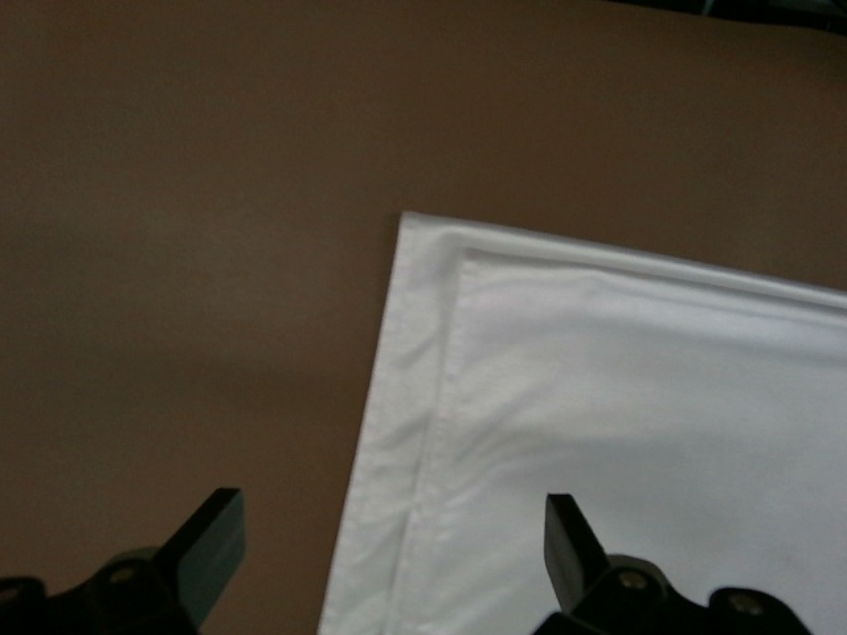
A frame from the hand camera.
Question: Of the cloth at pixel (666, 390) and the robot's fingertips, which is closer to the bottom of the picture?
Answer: The robot's fingertips.

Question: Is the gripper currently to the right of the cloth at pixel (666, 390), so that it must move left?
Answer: No.

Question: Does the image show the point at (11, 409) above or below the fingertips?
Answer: Above.

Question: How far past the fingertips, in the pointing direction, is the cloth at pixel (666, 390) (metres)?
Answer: ~0.160 m.

